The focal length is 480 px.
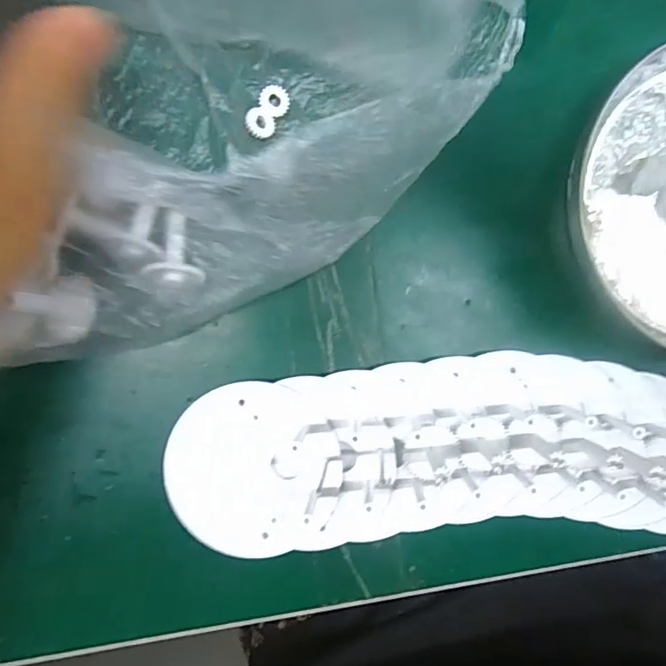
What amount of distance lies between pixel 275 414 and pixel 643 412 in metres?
0.144

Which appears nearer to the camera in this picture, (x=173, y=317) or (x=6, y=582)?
(x=173, y=317)

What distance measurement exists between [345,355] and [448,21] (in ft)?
0.368

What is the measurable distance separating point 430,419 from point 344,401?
0.106 ft

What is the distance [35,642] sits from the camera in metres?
0.177

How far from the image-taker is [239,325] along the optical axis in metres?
0.179

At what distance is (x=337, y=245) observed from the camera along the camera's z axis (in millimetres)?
176

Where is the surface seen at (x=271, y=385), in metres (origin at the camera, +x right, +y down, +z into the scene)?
(-0.022, 0.019, 0.174)

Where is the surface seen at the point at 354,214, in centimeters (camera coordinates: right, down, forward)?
(0.8, -4.2, 17.1)

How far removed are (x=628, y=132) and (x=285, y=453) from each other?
187 millimetres

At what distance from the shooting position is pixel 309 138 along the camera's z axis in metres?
0.146

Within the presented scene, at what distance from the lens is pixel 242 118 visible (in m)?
0.168

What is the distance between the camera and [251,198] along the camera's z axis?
151 mm

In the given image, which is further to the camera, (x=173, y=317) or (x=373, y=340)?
(x=373, y=340)

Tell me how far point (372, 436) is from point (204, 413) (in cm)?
6.1

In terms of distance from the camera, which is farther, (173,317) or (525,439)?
(525,439)

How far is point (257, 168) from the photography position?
0.148 metres

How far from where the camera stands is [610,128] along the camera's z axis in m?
0.192

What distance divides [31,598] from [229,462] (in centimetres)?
8.9

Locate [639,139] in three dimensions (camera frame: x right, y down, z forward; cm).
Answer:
(12.5, -7.9, 19.4)

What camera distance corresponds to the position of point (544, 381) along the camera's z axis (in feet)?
0.602
